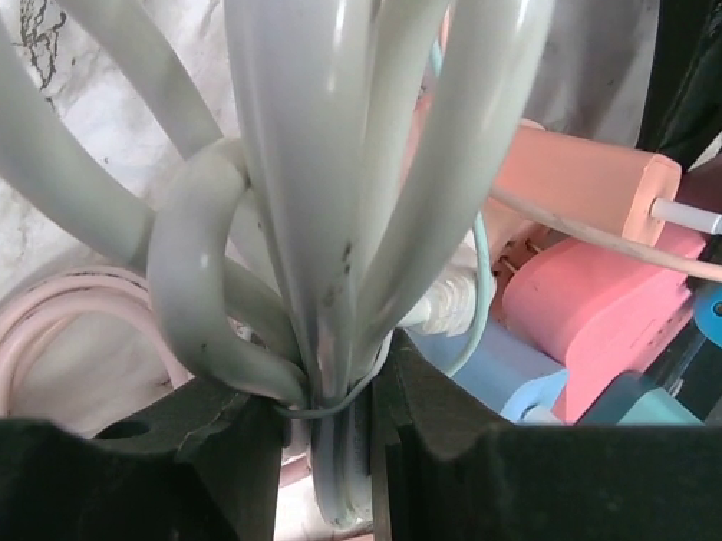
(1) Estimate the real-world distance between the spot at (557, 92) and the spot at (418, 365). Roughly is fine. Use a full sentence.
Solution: The actual distance between the spot at (557, 92) and the spot at (418, 365) is close to 8 inches.
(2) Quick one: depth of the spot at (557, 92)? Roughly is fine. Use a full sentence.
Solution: Measured from the camera, the spot at (557, 92) is 10 inches away.
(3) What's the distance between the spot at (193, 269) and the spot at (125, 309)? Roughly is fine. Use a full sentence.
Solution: The segment joining the spot at (193, 269) and the spot at (125, 309) has a length of 5 inches.
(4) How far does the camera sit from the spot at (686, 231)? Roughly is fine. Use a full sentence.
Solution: The spot at (686, 231) is at a depth of 8 inches.
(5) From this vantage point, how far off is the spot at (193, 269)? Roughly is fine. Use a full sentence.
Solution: From the lens, the spot at (193, 269) is about 3 inches away.
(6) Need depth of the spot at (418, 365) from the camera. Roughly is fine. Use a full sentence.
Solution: As far as I can tell, the spot at (418, 365) is 4 inches from the camera.
